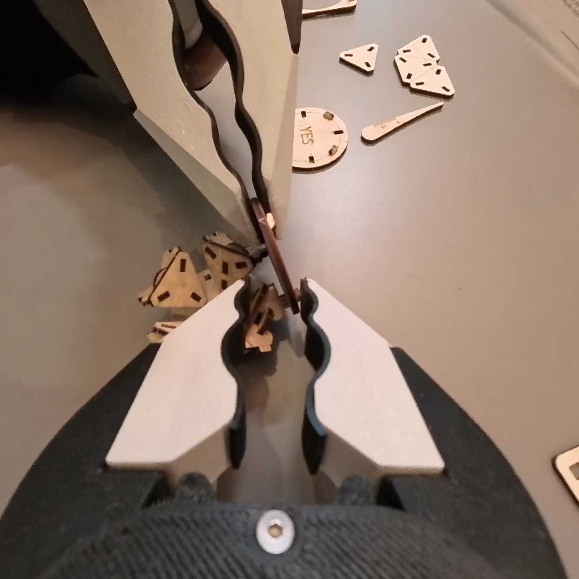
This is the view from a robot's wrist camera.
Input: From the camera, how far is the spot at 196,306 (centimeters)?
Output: About 15.4 centimeters.
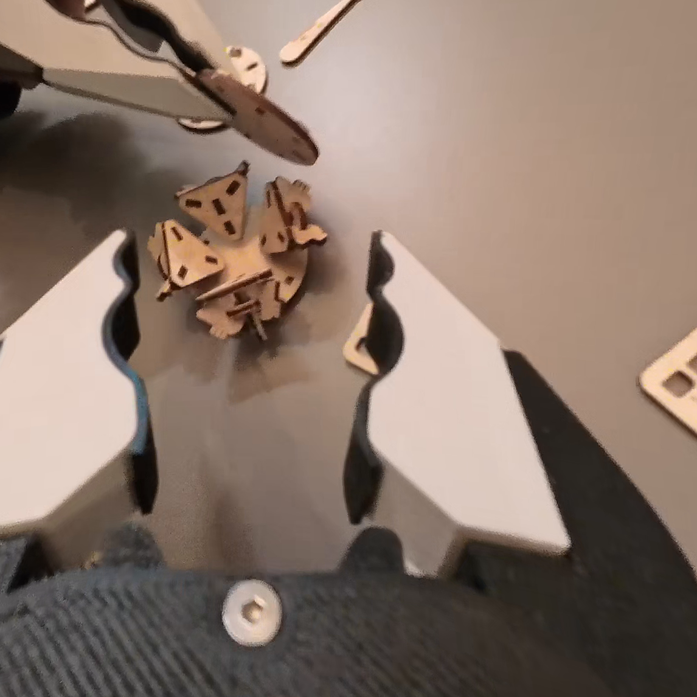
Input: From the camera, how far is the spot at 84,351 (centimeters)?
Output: About 8.1 centimeters.
